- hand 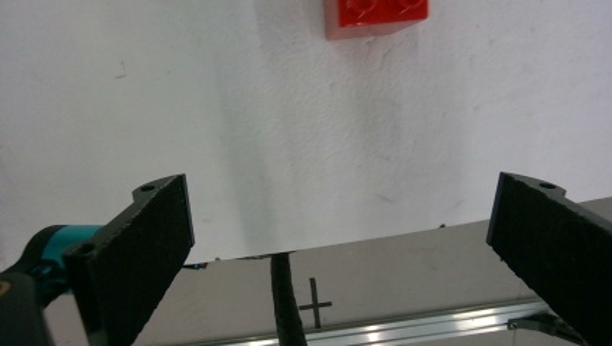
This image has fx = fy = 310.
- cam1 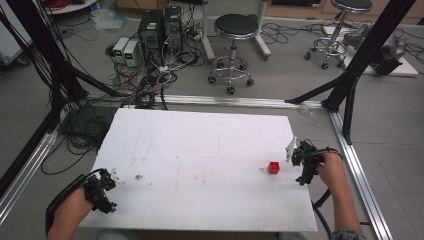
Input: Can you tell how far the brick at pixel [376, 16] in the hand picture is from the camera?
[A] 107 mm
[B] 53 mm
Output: A
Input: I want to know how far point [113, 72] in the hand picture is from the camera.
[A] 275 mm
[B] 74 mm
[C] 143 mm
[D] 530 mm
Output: C
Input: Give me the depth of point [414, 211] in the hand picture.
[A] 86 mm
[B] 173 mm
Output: B
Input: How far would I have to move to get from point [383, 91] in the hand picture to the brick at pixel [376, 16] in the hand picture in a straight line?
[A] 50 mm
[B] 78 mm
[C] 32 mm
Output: A
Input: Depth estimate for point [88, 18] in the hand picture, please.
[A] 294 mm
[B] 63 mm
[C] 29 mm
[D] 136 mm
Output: D
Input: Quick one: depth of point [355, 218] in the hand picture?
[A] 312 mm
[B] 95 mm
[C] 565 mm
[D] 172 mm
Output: D
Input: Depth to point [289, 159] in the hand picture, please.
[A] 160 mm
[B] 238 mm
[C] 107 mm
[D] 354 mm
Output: A
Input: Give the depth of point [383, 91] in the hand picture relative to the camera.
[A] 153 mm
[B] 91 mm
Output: A
